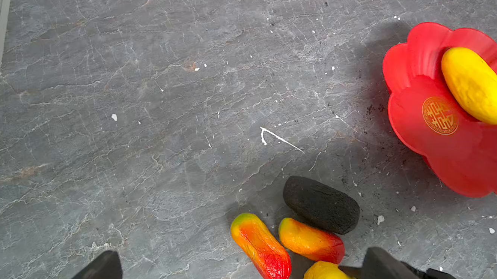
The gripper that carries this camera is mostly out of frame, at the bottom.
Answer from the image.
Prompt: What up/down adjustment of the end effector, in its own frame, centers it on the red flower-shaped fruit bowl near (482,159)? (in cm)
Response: Down 11.7 centimeters

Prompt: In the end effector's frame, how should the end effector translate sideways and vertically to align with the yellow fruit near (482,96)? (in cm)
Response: Right 34.9 centimeters; down 4.0 centimeters

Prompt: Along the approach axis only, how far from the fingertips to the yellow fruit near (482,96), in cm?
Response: 27.5 centimeters

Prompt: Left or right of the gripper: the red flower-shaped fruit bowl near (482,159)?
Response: Right

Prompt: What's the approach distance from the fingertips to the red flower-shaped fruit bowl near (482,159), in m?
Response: 0.240 meters

